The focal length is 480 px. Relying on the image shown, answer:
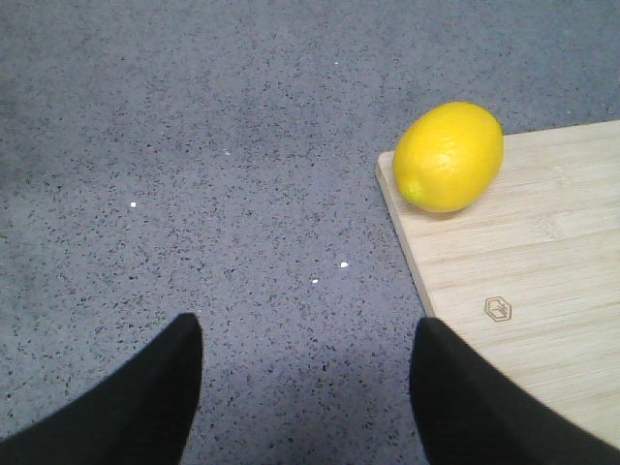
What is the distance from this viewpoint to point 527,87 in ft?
1.475

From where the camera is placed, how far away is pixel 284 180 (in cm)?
37.7

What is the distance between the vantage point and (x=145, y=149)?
0.389 m

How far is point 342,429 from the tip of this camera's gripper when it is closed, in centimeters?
18.7

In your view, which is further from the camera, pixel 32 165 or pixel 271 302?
pixel 32 165

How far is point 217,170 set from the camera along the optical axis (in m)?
0.381

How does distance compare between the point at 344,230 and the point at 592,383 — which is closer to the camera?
the point at 592,383

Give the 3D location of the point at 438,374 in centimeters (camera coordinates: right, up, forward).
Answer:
(2.6, -3.3, 9.8)

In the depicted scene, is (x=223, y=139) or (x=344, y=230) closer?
(x=344, y=230)

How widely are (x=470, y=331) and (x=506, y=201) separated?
109 mm

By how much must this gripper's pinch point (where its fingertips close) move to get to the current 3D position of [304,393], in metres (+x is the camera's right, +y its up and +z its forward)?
(-0.003, -0.076, 0.172)

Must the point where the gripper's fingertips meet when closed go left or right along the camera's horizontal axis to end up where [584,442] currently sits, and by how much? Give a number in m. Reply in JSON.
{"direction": "right", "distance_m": 0.039}

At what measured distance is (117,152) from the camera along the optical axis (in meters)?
0.386

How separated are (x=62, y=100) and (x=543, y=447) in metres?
0.445

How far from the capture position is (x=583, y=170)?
37.1cm

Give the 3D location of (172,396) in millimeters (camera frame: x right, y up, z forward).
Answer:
(-26, -35, 91)

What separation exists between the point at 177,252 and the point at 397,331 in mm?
161

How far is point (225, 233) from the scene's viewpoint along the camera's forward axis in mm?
348

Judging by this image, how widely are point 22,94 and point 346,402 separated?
370mm

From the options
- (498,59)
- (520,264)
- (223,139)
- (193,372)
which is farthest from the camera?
(498,59)

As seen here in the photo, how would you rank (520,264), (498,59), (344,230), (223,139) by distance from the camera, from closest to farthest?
1. (520,264)
2. (344,230)
3. (223,139)
4. (498,59)

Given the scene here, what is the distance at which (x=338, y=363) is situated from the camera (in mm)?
299

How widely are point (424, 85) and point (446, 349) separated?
0.386 metres

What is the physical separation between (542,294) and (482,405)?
263mm

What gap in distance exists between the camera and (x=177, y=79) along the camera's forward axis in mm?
435

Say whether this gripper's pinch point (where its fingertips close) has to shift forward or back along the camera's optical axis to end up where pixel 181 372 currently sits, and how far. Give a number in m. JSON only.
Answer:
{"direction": "back", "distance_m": 0.020}

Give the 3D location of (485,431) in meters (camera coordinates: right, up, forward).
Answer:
(0.028, -0.035, 0.077)
